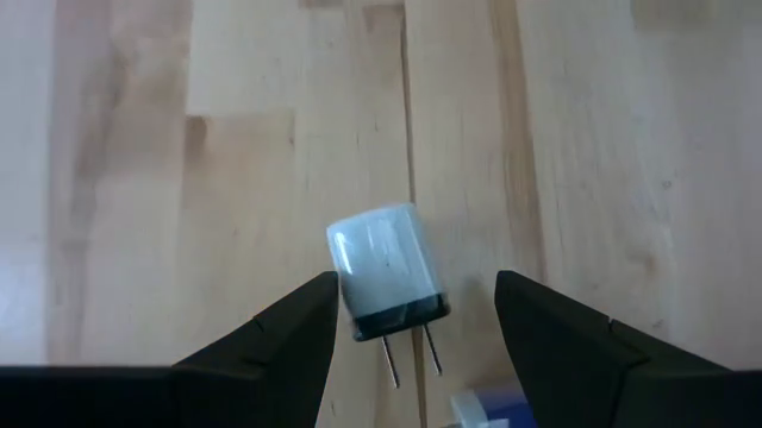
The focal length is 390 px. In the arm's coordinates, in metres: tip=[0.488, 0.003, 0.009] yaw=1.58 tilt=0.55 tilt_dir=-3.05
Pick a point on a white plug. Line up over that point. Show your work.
White plug: at (383, 276)
Going straight down, the gripper lands at: (420, 284)
Gap right in the picture ≈ -0.010 m
Gap up in the picture ≈ 0.002 m
Picture right, in the arm's axes = (cos(yaw), sin(yaw)) = (cos(1.58), sin(1.58)) = (-0.009, 1.000)
Picture up, in the arm's axes = (-sin(yaw), cos(yaw)) = (-1.000, -0.009)
Move = gap right × picture right + gap up × picture up = -0.010 × (-0.009, 1.000) + 0.002 × (-1.000, -0.009) = (-0.002, -0.010) m
New position = tip + move = (0.488, 0.003) + (-0.002, -0.010) = (0.486, -0.007) m
Length of the move = √((-0.002)² + (-0.010)²) = 0.010 m
Lined up already (within 0.02 m)? 0.010 < 0.02, so yes
